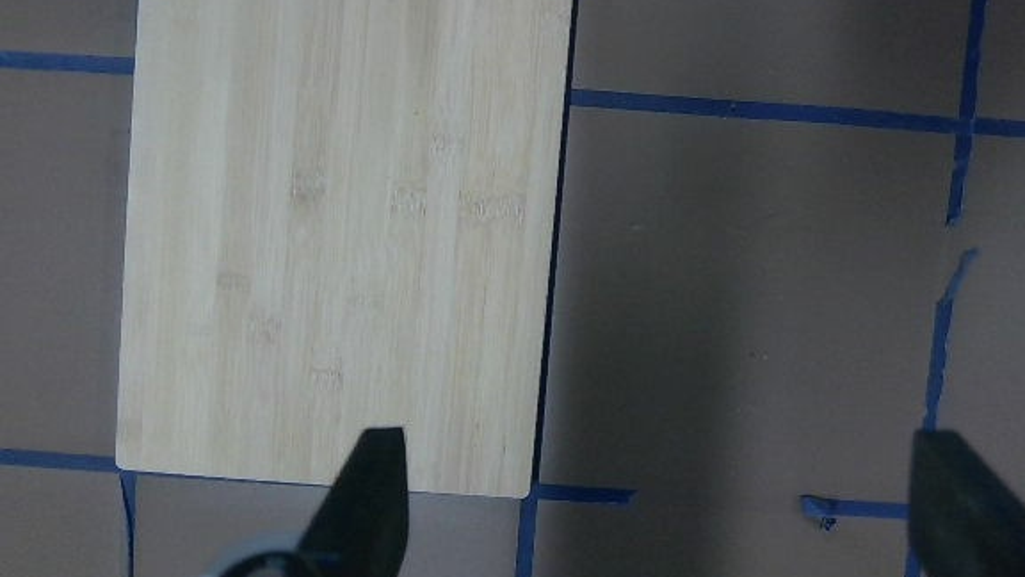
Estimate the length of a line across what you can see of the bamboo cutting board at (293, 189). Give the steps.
True size ≈ 24.1 cm
Edge pixels: (131, 178), (552, 208)
Size in the image = √((552 − 131)² + (208 − 178)²) = 422 px
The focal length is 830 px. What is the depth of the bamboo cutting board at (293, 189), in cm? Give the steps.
Distance = focal length × true size / size in the image = 830 × 24.1 / 422 = 47.4 cm
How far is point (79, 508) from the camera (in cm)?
49.2
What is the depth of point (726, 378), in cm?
49.5
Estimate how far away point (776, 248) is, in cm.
48.9
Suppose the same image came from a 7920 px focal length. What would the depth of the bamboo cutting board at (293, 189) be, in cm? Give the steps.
Distance = focal length × true size / size in the image = 7920 × 24.1 / 422 = 452.3 cm
